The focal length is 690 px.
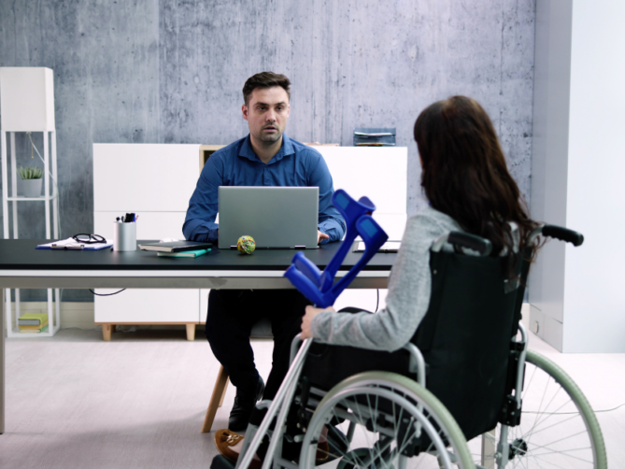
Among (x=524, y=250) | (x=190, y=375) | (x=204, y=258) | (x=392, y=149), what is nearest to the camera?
(x=524, y=250)

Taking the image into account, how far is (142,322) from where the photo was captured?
14.4 feet

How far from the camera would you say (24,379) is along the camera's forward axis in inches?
140

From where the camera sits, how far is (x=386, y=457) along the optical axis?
1.66m

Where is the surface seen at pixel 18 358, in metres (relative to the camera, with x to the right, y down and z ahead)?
(-1.67, 0.70, 3.98)

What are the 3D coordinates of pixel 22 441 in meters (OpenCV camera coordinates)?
(-1.12, 0.81, 2.73)

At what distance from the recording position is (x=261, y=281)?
6.91 ft

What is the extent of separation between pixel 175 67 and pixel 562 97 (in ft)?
8.31

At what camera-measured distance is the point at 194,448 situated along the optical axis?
264 centimetres

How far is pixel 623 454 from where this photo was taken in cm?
257

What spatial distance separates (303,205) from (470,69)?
8.96 feet

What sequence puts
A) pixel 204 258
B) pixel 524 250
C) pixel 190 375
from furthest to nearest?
pixel 190 375 > pixel 204 258 > pixel 524 250

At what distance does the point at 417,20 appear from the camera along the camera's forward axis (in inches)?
185

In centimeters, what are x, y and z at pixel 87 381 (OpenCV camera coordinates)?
(-114, 75, 354)

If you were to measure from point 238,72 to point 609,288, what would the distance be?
2.77 meters

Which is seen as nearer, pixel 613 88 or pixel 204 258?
pixel 204 258

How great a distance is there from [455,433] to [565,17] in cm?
344

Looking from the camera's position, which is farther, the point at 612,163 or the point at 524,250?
the point at 612,163

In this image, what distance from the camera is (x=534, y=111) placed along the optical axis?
15.3 ft

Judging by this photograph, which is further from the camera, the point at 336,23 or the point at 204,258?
the point at 336,23

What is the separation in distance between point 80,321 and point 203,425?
225 cm

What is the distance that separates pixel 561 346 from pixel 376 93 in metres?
2.06

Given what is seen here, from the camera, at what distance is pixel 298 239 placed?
249 cm
